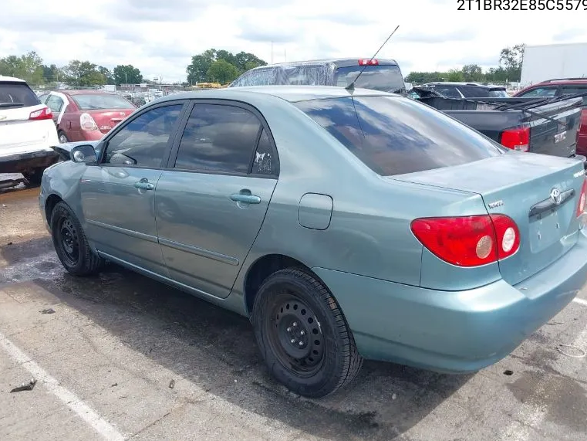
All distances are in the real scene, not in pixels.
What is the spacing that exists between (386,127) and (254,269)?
44.8 inches

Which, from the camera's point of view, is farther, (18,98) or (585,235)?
(18,98)

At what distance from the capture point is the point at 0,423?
2902mm

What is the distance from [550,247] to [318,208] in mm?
1251

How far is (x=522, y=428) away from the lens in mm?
2762

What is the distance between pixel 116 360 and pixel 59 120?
356 inches

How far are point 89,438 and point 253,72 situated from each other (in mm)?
8262

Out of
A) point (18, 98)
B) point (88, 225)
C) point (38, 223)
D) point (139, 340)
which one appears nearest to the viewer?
point (139, 340)

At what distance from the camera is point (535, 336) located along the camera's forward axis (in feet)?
12.2

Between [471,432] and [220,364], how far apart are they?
155cm

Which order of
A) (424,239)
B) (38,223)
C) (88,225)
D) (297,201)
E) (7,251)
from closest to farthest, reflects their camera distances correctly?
(424,239), (297,201), (88,225), (7,251), (38,223)

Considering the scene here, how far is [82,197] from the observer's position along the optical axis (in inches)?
182

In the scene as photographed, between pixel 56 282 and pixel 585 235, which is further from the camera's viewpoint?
pixel 56 282

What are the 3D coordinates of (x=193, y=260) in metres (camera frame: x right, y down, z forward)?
(-0.65, 0.26, 3.58)

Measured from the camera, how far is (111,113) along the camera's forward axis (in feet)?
36.0

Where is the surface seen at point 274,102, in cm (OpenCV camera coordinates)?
(-11, -70, 325)

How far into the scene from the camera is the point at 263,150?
3188 millimetres

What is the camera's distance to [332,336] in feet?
9.19

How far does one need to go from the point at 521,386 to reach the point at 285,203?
173 centimetres

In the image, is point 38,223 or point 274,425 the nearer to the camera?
point 274,425

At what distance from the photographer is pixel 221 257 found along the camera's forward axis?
3.34 metres

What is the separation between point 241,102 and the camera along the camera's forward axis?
3.43 metres

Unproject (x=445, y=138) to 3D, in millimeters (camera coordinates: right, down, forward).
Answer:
(940, -506, 3386)
